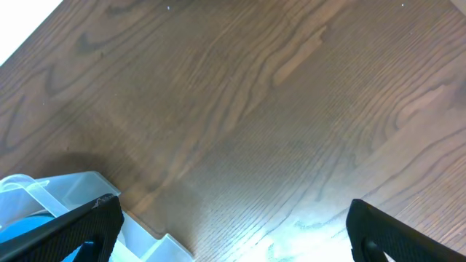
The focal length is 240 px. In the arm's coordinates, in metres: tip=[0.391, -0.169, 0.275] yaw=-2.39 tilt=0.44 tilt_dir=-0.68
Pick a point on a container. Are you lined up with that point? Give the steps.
Container: at (65, 193)
Where the gripper would land: (242, 152)
Offset right in the picture ≈ -0.231 m
Offset up in the picture ≈ -0.050 m
Picture right, in the arm's axes = (cos(yaw), sin(yaw)) = (cos(-2.39), sin(-2.39)) = (-0.731, -0.683)
Picture up, in the arm's axes = (-sin(yaw), cos(yaw)) = (0.683, -0.731)
Move = offset right × picture right + offset up × picture up = -0.231 × (-0.731, -0.683) + (-0.050) × (0.683, -0.731) = (0.135, 0.194) m
Goal = tip + move = (0.391, -0.169) + (0.135, 0.194) = (0.526, 0.025) m
Distance to move = √(0.135² + 0.194²) = 0.236 m
Lined up (within 0.02 m)? 0.236 ≥ 0.02, so no
